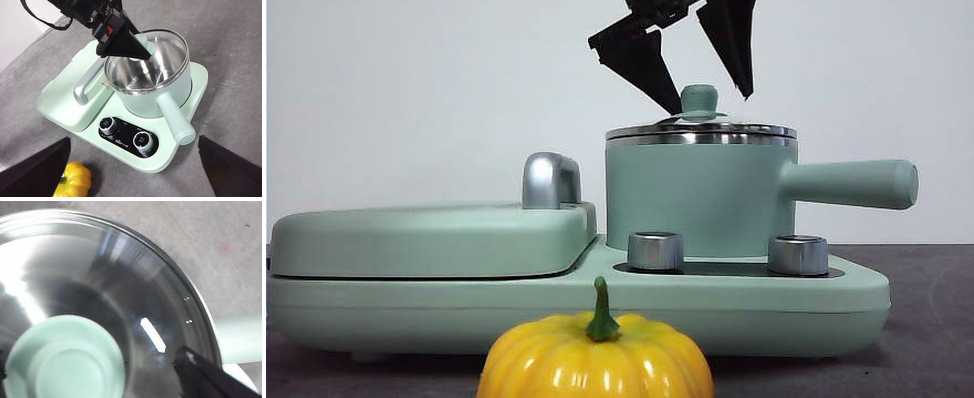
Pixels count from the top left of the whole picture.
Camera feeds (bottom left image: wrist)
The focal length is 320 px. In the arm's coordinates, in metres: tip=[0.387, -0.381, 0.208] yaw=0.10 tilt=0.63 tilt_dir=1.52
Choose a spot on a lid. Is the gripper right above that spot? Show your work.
Lid: at (36, 273)
Where the gripper would land: (93, 357)
Error right in the image ≈ -0.025 m
Error up in the image ≈ 0.041 m
Image right, in the arm's axes = (cos(yaw), sin(yaw)) = (cos(0.10), sin(0.10)) = (0.995, 0.100)
Image up, in the arm's axes = (-sin(yaw), cos(yaw)) = (-0.100, 0.995)
Move = error right * image right + error up * image up = -0.025 * (0.995, 0.100) + 0.041 * (-0.100, 0.995) = (-0.029, 0.038) m
Goal = tip + move = (0.387, -0.381) + (-0.029, 0.038) = (0.358, -0.343) m
Length of the move = sqrt((-0.029)^2 + 0.038^2) = 0.048 m
Lined up (within 0.02 m)? 0.048 >= 0.02, so no
